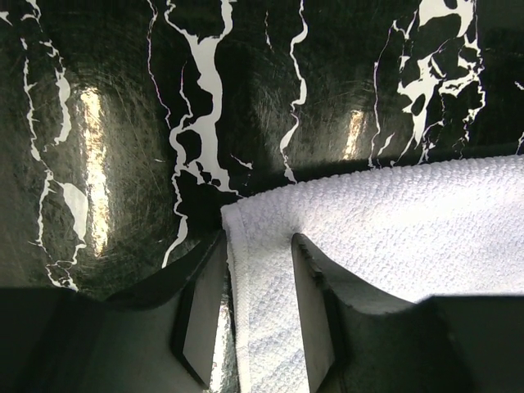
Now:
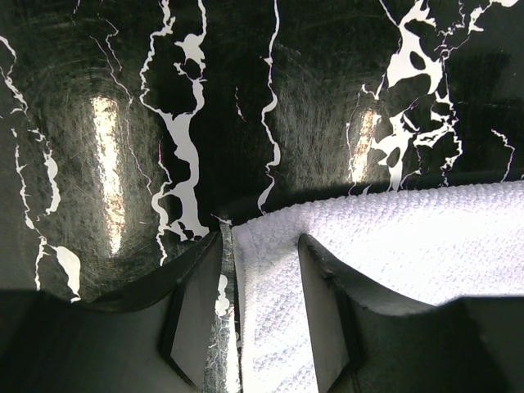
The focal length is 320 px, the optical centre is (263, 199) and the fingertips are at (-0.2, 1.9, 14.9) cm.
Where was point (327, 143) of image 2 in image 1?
[354, 84]
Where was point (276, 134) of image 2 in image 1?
[303, 70]
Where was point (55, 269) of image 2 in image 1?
[60, 210]
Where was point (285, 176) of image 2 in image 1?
[310, 117]
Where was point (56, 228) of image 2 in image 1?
[64, 161]
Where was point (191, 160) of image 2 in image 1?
[215, 92]
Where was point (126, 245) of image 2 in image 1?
[139, 185]
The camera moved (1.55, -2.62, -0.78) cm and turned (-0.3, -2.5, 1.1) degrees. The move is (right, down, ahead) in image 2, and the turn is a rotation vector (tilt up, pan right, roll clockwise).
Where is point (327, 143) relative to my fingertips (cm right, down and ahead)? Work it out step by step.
Match in image 1: (354, 84)
Lens distortion: small
Corrected for the turn = (354, 84) rotated by (0.3, 2.5, -1.1) degrees = (367, 79)
Disparity in y = 79 - 143 = -64 px
Pixels from centre = 79 - 199 = -120 px
Depth = (focal length × move down - pixels from centre × move ahead) / disparity = (320 × (-2.62) - (-120) × (-0.78)) / (-64) = (-838.4 - 93.6) / (-64) = -932 / (-64) = 14.6 cm
Right of the camera = (x - centre x) × depth / focal length = (327 - 263) × 14.6 / 320 = 2.9 cm
Down from the camera = (y - centre y) × depth / focal length = (143 - 199) × 14.6 / 320 = -2.6 cm
Offset = (right, down, depth) - fingertips = (2.9, -2.6, 14.6) - (-0.2, 1.9, 14.9) = (3.1, -4.5, -0.3) cm
Between the fingers? no
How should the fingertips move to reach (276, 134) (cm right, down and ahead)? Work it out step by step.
Match in image 1: (303, 70)
Lens distortion: small
Corrected for the turn = (303, 70) rotated by (0.3, 2.5, -1.1) degrees = (315, 66)
Disparity in y = 66 - 134 = -68 px
Pixels from centre = 66 - 199 = -133 px
Depth = (focal length × move down - pixels from centre × move ahead) / disparity = (320 × (-2.62) - (-133) × (-0.78)) / (-68) = (-838.4 - 103.74) / (-68) = -942.14 / (-68) = 13.9 cm
Right of the camera = (x - centre x) × depth / focal length = (276 - 263) × 13.9 / 320 = 0.6 cm
Down from the camera = (y - centre y) × depth / focal length = (134 - 199) × 13.9 / 320 = -2.8 cm
Offset = (right, down, depth) - fingertips = (0.6, -2.8, 13.9) - (-0.2, 1.9, 14.9) = (0.8, -4.7, -1.0) cm
Between the fingers? no
